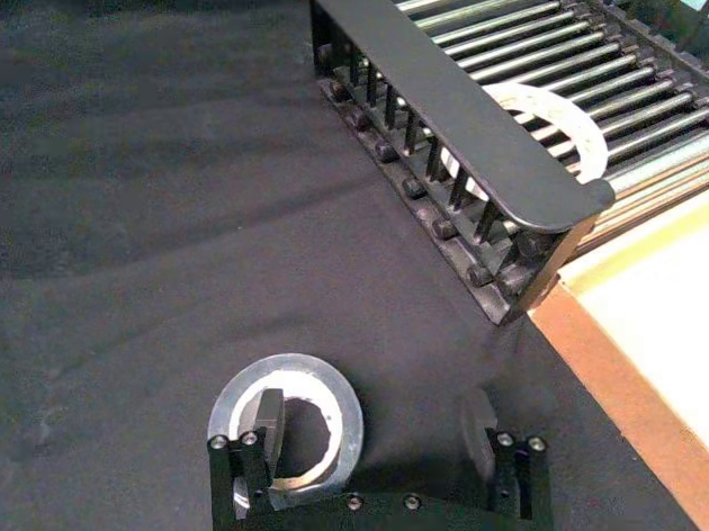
- What depth does the camera see point (x=576, y=451) at, in metres?
- 0.182 m.
- What depth does the camera see point (x=558, y=431) at, in metres?
- 0.187 m.
- What depth does the camera see point (x=35, y=132) at, in metres?
- 0.295 m.
- What depth does the camera see point (x=665, y=286) at, in metres?
- 0.223 m.
- What depth does the camera see point (x=204, y=50) at, in metres?
- 0.341 m.
- What depth does the camera see point (x=634, y=32) at, in metres?
- 0.319 m.
- What is the direct line distance between point (x=16, y=159) and point (x=576, y=451), in metres?
- 0.354 m.
